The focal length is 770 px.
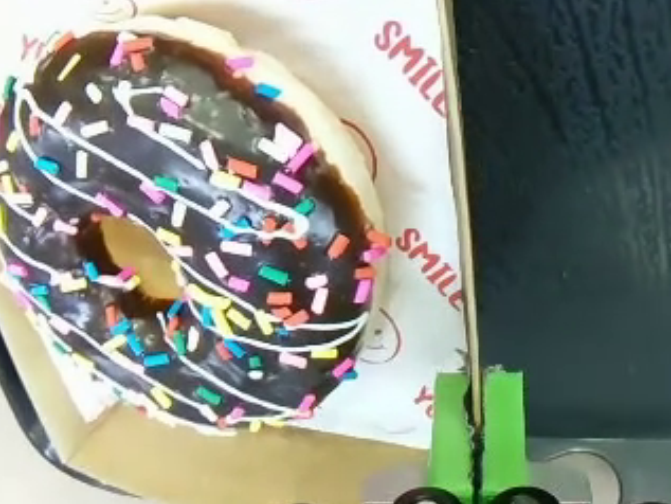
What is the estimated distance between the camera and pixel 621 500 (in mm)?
206

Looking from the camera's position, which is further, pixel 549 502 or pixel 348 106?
pixel 348 106

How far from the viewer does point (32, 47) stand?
152 millimetres

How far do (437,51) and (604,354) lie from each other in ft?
0.344

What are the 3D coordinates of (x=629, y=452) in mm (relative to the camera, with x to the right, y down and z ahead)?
(85, 60, 210)

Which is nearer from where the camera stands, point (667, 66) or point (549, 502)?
point (549, 502)

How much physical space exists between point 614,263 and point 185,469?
12.9cm

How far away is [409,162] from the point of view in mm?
145

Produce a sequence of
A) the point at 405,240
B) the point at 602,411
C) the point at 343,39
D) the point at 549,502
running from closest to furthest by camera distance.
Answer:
1. the point at 549,502
2. the point at 343,39
3. the point at 405,240
4. the point at 602,411

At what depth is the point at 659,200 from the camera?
0.167 meters

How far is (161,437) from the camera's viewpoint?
0.712ft

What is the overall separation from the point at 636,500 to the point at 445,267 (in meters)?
0.106

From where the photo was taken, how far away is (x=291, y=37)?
0.451ft

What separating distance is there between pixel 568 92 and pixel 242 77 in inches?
2.82

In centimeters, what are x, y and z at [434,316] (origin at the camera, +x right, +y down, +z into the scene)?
(2.1, 1.4, 16.4)

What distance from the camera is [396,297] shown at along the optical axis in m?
0.164

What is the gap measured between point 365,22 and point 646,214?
8.4cm

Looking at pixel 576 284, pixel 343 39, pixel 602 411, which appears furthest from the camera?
pixel 602 411

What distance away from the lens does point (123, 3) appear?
14.3cm

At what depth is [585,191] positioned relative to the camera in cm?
17.0

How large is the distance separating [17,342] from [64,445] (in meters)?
0.037

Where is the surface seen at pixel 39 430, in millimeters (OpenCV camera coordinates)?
(-95, 56, 228)

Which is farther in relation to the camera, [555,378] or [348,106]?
[555,378]
